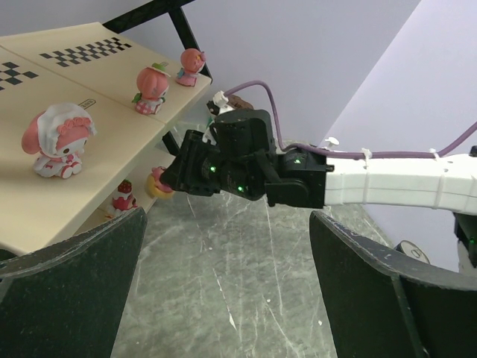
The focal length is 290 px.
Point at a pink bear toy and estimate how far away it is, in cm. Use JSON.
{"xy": [192, 59], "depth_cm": 46.6}
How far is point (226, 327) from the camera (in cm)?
45.7
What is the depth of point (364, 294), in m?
0.083
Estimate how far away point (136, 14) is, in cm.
53.6
